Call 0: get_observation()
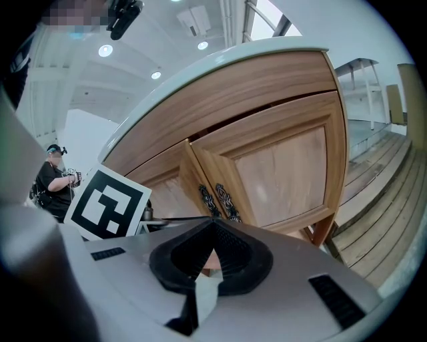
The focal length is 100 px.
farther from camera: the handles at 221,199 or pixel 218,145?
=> The handles at 221,199, by depth.
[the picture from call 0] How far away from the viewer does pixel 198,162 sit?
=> Pixel 198,162 sits about 15.6 centimeters away.
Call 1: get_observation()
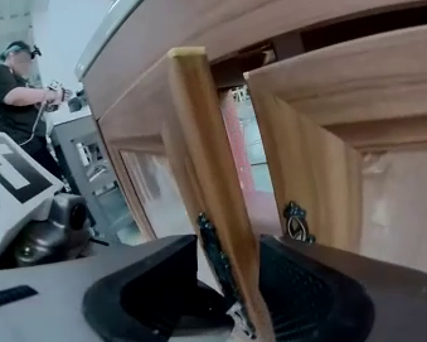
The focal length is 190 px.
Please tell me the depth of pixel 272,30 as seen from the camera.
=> It's 6.9 centimeters away.
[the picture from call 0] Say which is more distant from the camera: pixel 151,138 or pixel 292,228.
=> Pixel 292,228 is the more distant one.
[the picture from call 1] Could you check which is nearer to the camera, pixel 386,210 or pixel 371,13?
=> That's pixel 371,13.
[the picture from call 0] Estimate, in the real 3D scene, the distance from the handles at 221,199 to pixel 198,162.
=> Estimated: 7.6 centimeters.
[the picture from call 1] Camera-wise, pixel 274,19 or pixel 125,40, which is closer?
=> Looks like pixel 274,19.
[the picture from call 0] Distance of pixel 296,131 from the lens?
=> I'd estimate 11.6 centimeters.
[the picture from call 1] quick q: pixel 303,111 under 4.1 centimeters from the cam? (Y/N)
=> N
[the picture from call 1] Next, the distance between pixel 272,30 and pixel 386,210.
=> ~10.6 centimeters
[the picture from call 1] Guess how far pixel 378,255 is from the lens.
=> Its depth is about 8.9 centimeters.
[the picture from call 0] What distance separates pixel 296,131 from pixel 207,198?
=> The distance is about 18.2 centimeters.
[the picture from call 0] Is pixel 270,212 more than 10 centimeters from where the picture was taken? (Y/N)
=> Y
